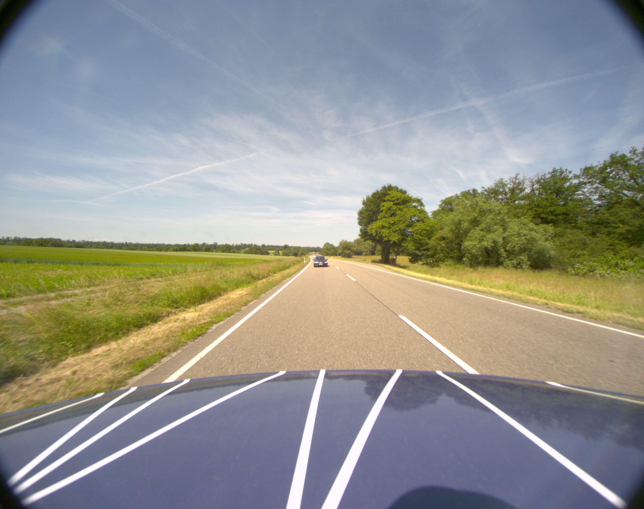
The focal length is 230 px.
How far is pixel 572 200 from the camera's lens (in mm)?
48496

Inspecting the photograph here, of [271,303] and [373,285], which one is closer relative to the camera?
[271,303]

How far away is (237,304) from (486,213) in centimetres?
3905

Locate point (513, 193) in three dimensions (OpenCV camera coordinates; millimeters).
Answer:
(52683, -17502, 62572)

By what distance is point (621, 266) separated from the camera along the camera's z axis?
91.8 feet

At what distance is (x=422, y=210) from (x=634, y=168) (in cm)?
3246

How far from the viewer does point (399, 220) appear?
31.0 m

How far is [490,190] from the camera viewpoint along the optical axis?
210 feet

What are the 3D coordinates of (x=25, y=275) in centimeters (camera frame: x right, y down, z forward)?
(-1901, 120, 1446)

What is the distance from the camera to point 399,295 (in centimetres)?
892

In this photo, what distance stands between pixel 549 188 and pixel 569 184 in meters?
3.19

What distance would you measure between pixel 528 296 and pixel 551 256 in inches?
1344

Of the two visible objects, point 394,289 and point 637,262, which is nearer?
point 394,289

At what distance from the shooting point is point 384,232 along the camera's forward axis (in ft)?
105

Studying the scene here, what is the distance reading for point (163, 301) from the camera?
659 centimetres

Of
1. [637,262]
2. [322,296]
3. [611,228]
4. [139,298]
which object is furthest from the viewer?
[611,228]

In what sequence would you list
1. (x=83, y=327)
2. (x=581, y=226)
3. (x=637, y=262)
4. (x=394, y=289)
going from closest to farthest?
(x=83, y=327)
(x=394, y=289)
(x=637, y=262)
(x=581, y=226)

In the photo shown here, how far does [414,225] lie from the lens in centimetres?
3072

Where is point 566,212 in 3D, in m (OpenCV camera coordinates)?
(51.46, -9.31, 47.83)

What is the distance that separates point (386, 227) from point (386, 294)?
24.8m

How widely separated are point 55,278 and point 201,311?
1349cm

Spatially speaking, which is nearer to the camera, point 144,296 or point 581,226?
point 144,296

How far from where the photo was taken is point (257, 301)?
8.35 metres
